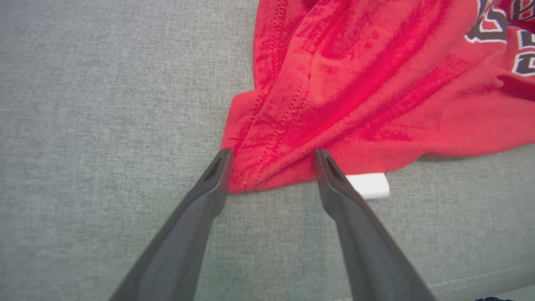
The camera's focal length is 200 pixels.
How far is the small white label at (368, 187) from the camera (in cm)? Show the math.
Actual size ≈ 1.4 cm
Opposite edges: (367, 173), (369, 200)
Size in pixels = √((369 - 367)² + (200 - 173)²) = 27 px
Depth = focal length × actual size / size in pixels = 200 × 1.4 / 27 = 10.4 cm
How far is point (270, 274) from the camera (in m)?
0.093
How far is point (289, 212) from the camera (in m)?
0.099
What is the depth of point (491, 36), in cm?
14.5
